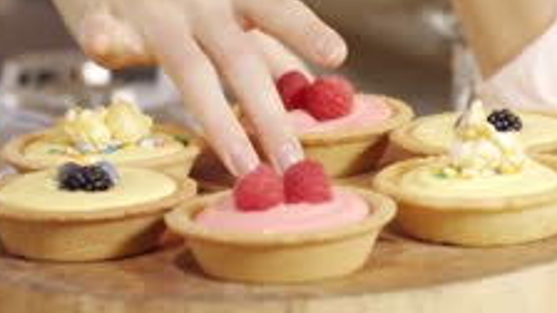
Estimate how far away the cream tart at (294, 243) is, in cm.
106.0
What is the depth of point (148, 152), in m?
1.185
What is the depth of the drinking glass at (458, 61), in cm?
150.8
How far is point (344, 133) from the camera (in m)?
1.217
